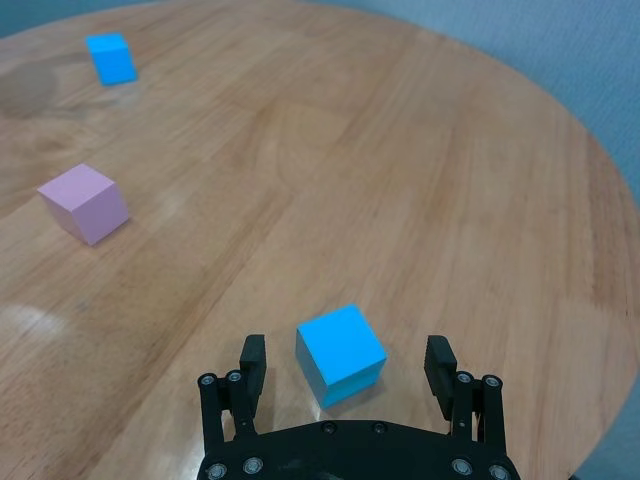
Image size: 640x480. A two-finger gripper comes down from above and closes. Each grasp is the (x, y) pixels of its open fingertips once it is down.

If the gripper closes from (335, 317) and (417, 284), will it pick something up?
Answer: No

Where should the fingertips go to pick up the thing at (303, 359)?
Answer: [[285, 387], [382, 342]]

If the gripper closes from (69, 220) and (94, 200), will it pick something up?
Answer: No

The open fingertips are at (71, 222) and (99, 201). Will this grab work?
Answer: No

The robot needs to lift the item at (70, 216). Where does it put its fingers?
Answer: [[12, 220], [165, 213]]

